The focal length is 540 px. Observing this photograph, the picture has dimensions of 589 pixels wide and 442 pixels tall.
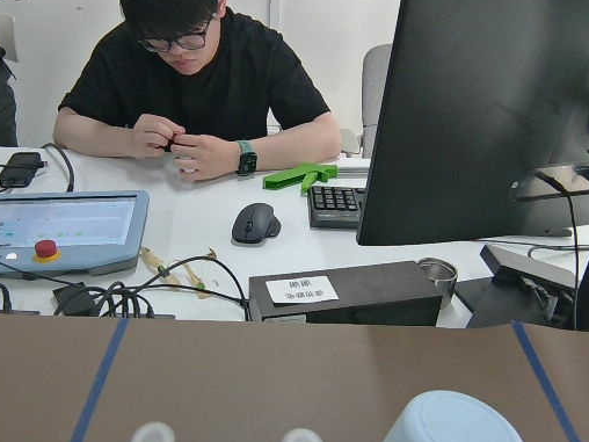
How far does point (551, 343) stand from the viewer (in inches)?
21.14

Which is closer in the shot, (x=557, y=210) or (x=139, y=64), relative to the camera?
(x=557, y=210)

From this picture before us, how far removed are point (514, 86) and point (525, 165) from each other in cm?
10.2

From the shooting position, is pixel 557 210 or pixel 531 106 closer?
pixel 531 106

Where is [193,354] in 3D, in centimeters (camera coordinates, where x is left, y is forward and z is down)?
(9.5, 49.7, 12.5)

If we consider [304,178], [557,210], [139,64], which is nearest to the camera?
[557,210]

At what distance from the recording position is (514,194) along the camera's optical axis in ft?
2.078

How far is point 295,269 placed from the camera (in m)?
0.809

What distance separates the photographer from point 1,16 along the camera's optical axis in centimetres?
161.9

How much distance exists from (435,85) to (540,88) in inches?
4.77

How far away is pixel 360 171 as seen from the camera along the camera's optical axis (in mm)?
1125

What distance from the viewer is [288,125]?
1196 millimetres

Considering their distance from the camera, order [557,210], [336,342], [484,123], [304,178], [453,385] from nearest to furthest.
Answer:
[453,385]
[336,342]
[484,123]
[557,210]
[304,178]

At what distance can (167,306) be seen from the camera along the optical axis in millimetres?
717

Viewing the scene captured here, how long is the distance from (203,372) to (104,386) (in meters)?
0.086

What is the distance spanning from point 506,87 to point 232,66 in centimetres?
72.0

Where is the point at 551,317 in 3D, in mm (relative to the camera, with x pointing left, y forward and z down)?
(-318, 680, 120)

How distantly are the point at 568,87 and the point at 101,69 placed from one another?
941mm

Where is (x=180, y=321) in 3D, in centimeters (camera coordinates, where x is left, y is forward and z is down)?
(11.6, 53.5, 10.2)

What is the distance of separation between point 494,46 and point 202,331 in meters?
0.392

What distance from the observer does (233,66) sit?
1152 millimetres

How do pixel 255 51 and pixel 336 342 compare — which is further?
pixel 255 51

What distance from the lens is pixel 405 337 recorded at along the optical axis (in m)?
0.537
